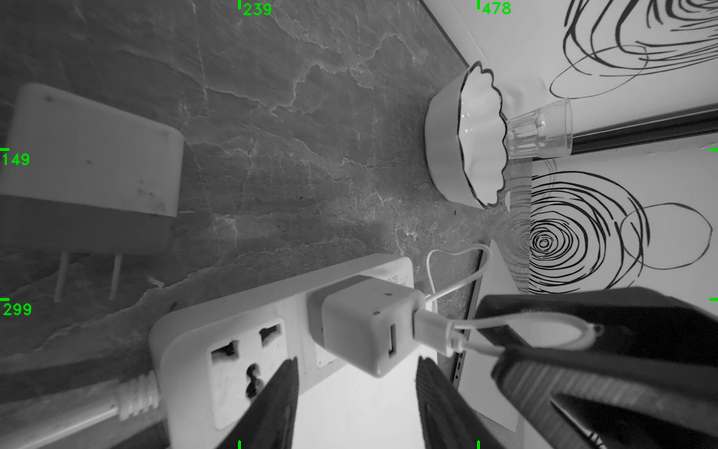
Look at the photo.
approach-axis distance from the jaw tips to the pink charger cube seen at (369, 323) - 0.009 metres
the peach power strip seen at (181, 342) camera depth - 0.092 metres
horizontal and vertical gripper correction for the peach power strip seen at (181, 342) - left by 0.065 metres / up by 0.011 metres
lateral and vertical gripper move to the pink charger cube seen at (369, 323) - right by 0.005 metres / up by 0.012 metres
